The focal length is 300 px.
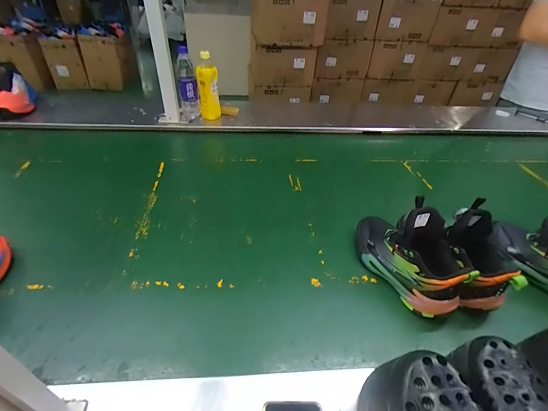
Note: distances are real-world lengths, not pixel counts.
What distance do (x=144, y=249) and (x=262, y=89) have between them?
2.40 meters

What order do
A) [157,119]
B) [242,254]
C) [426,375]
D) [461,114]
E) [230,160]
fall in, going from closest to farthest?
[426,375]
[242,254]
[230,160]
[157,119]
[461,114]

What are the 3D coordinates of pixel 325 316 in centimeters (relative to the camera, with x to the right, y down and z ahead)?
(9.1, 19.4, 51.9)

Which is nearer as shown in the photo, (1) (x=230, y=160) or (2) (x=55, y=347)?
(2) (x=55, y=347)

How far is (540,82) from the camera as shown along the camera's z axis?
135.9cm

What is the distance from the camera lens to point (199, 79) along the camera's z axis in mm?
1031

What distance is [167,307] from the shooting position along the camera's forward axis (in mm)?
529

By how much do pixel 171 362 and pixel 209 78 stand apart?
87.3 centimetres

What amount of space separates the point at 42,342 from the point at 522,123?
1.73 meters

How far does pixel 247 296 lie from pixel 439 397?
1.117 feet

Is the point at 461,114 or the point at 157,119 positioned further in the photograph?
the point at 461,114

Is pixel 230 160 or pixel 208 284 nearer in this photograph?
pixel 208 284

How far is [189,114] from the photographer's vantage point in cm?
111.2

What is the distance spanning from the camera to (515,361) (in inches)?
12.02

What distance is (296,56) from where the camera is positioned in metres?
2.67

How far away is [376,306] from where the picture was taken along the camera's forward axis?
0.54 meters

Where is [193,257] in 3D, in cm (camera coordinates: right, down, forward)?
(-16.5, 10.6, 60.8)

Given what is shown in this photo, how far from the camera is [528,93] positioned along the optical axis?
1.41 m

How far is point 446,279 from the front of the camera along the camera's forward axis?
0.48m

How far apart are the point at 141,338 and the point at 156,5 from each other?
91.1 cm

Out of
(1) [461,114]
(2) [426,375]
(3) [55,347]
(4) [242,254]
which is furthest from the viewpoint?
(1) [461,114]

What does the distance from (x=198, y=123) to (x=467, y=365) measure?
1049mm

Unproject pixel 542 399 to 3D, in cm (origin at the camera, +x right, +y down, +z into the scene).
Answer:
(25.5, 18.4, 28.1)
